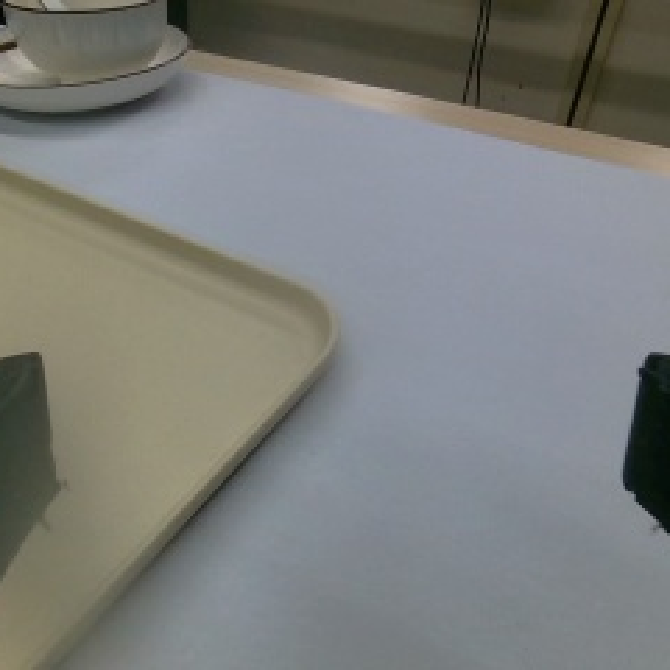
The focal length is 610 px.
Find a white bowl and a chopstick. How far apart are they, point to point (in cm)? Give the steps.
White bowl: at (85, 37), depth ≈ 39.6 cm
Chopstick: at (4, 48), depth ≈ 44.7 cm
Difference across the image ≈ 7.9 cm
Depth difference = 44.7 − 39.6 = 5.1 cm
Total distance = √(difference across the image² + depth difference²) = √(7.9² + 5.1²) = 9.4 cm
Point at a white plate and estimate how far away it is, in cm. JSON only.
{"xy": [20, 96], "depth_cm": 40.1}
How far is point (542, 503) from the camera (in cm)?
19.2
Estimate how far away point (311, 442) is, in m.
0.211
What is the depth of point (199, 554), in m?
0.180
